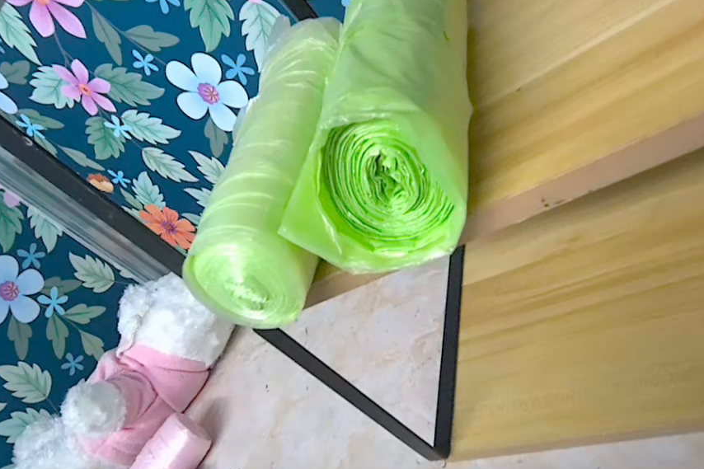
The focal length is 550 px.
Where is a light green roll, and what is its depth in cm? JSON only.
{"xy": [245, 269], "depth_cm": 20.1}
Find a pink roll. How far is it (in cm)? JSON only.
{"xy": [179, 445], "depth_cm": 50.6}
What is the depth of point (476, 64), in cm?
23.6
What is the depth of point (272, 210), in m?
0.199
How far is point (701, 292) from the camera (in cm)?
29.2
